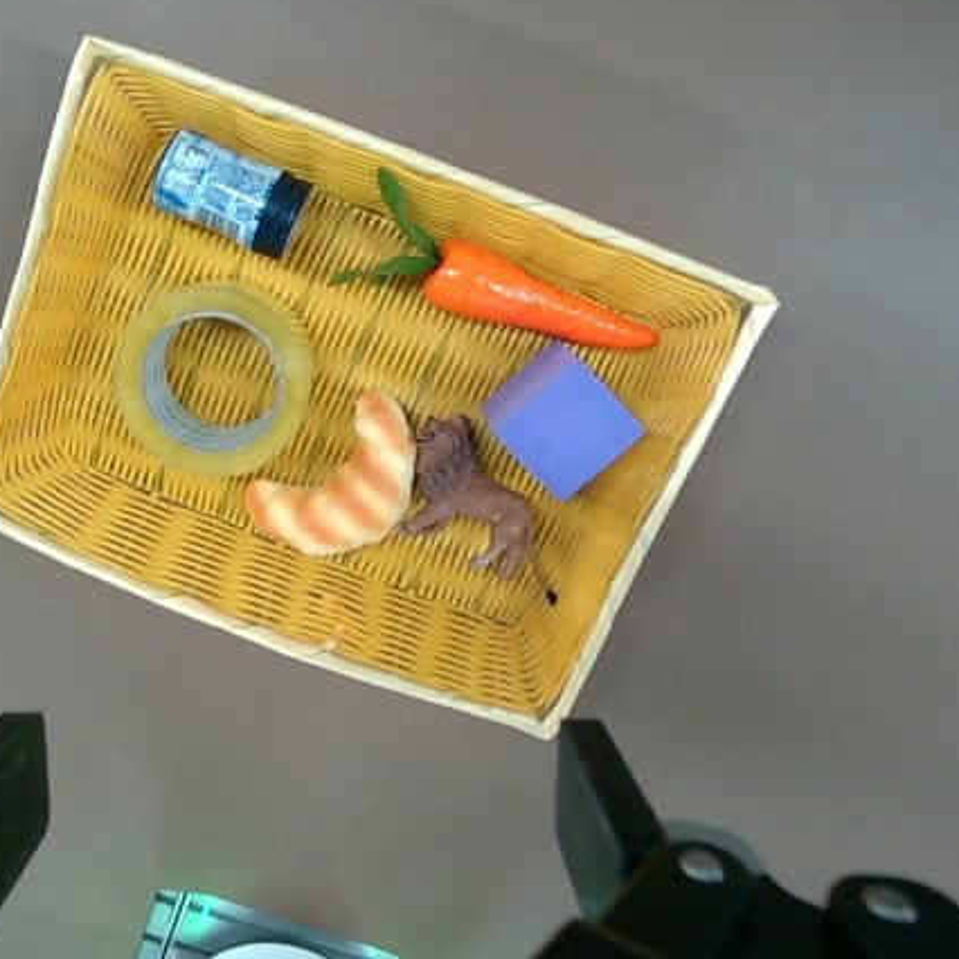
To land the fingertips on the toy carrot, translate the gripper seventy-four millimetres to the right, one hundred millimetres up and three hundred thirty-eight millimetres forward.
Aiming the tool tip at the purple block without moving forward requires one hundred eighteen millimetres to the right and twenty-five millimetres up.
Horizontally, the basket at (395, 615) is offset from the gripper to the right.
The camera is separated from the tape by five hundred ten millimetres.
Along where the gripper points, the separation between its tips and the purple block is three hundred sixteen millimetres.
